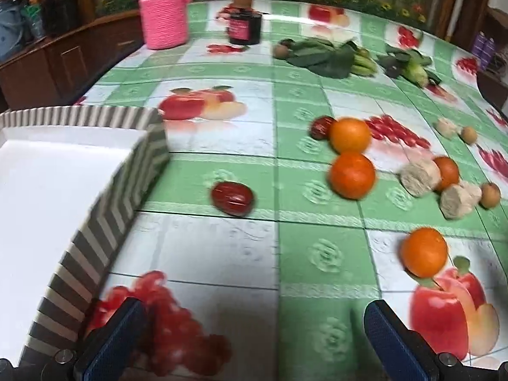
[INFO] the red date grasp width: 28mm
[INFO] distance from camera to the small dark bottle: 333mm
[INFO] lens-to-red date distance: 154mm
